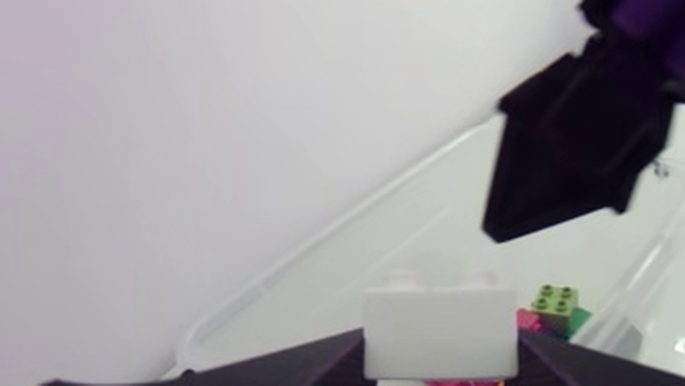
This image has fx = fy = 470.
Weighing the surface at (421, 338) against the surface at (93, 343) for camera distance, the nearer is the surface at (421, 338).
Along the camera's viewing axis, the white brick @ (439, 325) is 9.4cm out.
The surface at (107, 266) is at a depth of 48.4cm.
